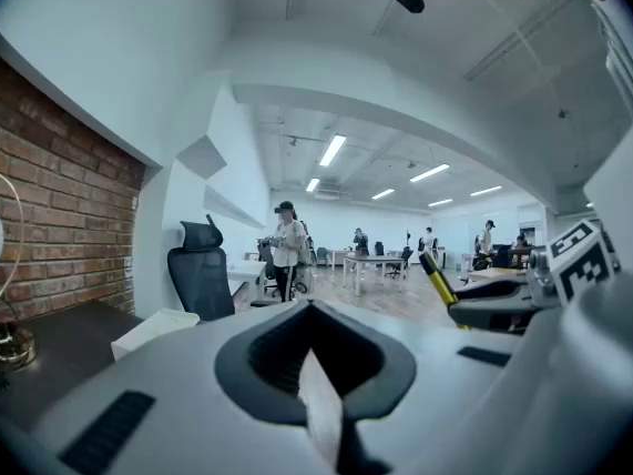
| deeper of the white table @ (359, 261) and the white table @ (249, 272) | the white table @ (359, 261) |
